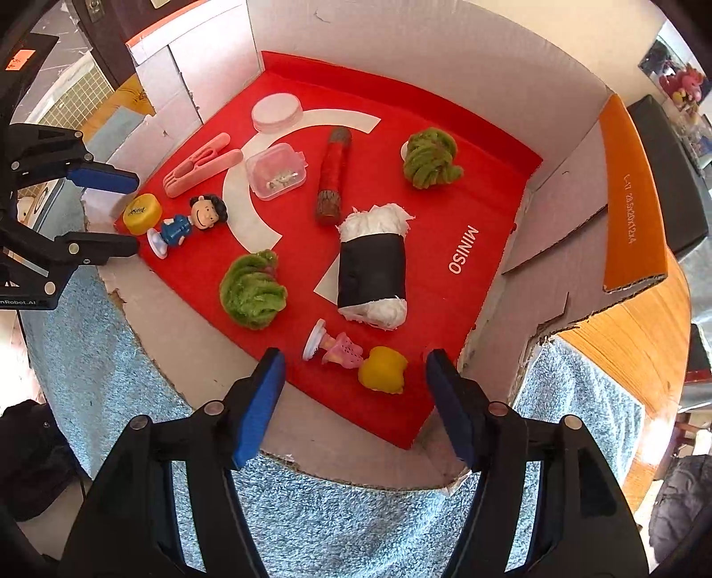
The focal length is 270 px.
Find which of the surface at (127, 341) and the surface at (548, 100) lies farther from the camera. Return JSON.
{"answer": "surface at (127, 341)"}
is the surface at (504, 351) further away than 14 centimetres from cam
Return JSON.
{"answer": false}
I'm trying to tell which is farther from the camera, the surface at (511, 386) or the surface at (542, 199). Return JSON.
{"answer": "surface at (542, 199)"}
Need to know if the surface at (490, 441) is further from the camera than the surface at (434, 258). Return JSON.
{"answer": false}
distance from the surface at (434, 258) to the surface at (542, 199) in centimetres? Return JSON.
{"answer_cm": 8}
